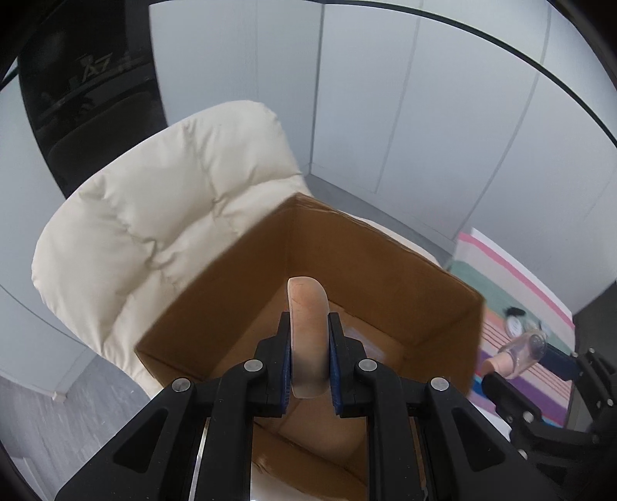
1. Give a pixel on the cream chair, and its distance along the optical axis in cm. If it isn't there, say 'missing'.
x=154, y=216, 30 cm
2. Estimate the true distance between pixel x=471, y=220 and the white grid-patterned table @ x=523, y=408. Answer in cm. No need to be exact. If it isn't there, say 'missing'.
missing
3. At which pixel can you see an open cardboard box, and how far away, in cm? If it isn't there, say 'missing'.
x=247, y=254, 28 cm
